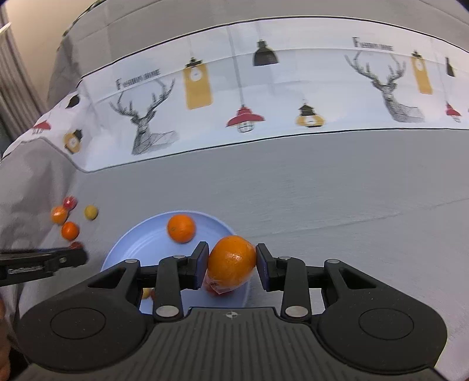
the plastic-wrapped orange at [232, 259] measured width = 2.9 cm
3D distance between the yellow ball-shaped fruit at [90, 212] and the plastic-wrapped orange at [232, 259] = 34.8 cm
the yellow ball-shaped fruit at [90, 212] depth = 35.1 cm
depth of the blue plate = 29.4 cm
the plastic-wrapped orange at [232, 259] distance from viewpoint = 13.0 cm
